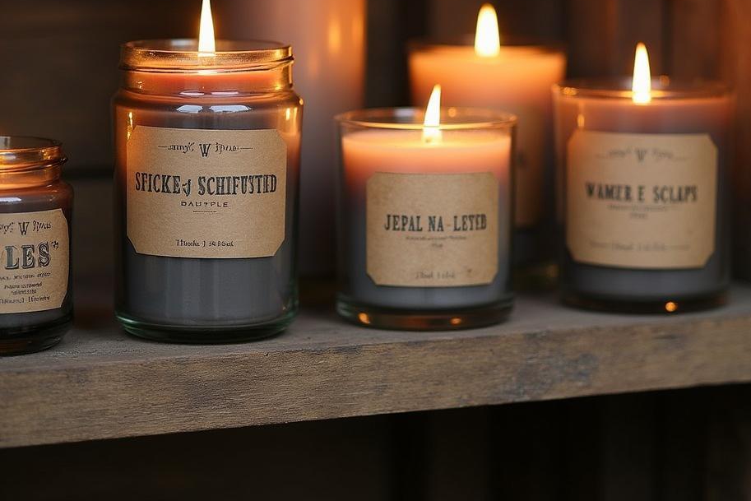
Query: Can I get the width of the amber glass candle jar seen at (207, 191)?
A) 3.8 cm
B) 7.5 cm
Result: B
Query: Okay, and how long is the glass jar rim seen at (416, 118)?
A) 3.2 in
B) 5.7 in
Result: A
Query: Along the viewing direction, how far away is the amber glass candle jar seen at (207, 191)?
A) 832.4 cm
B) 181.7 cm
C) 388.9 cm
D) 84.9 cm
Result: D
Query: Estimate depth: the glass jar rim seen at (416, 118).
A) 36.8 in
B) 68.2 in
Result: A
